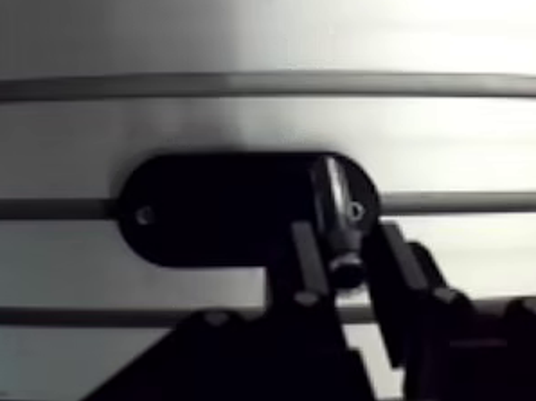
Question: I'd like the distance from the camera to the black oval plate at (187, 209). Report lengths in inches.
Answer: 10.6 inches

